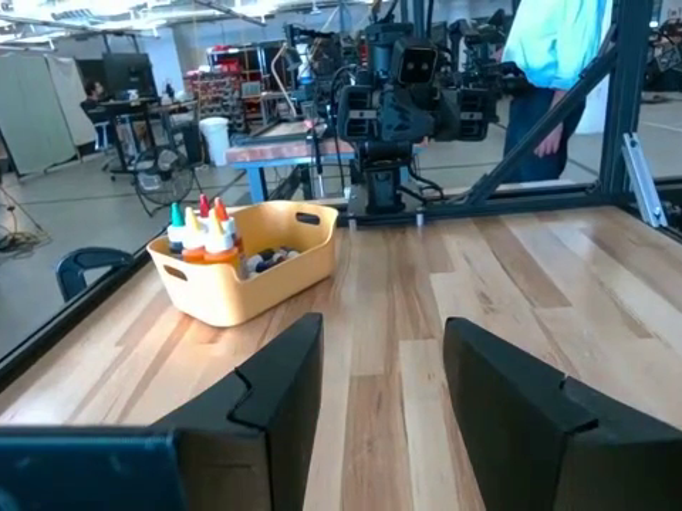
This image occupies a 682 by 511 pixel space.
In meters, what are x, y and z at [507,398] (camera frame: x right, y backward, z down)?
(0.027, -0.072, 0.023)

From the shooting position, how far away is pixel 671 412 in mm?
308

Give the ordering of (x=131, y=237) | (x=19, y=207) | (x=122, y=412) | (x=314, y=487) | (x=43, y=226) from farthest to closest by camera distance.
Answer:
(x=19, y=207), (x=43, y=226), (x=131, y=237), (x=122, y=412), (x=314, y=487)

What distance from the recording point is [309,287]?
560 millimetres

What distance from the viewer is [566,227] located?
2.157 feet

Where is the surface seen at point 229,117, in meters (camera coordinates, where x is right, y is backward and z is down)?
(-1.042, -4.341, -1.299)

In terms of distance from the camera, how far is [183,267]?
468 mm

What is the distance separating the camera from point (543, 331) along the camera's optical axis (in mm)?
420

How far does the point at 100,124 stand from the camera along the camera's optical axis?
14.184ft

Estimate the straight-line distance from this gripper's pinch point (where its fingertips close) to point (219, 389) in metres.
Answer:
0.05

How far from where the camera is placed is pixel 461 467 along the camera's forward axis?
0.940 ft

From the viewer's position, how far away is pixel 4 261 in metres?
3.51

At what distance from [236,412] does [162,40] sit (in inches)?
191.60

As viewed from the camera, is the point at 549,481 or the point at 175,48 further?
the point at 175,48

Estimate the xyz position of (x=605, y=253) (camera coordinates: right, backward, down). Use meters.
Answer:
(0.329, -0.560, -0.003)

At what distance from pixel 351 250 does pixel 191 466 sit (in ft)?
2.06

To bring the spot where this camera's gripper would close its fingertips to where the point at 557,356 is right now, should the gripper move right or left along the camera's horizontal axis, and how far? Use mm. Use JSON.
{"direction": "right", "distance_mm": 170}

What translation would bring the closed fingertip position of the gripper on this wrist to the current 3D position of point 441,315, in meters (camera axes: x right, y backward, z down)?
(0.089, -0.356, 0.041)

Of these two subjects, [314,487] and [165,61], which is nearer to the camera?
[314,487]

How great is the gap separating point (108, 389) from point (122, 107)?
4.44m

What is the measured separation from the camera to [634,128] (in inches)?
26.23

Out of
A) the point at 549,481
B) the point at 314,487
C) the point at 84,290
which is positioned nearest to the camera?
the point at 549,481

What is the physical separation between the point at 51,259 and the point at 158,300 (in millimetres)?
3480

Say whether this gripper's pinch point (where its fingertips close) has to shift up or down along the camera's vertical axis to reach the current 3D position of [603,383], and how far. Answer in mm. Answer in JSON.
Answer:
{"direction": "down", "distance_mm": 78}

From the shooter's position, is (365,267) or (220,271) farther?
(365,267)

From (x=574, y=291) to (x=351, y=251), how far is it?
0.29 meters

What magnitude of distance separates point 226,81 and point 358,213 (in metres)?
3.94
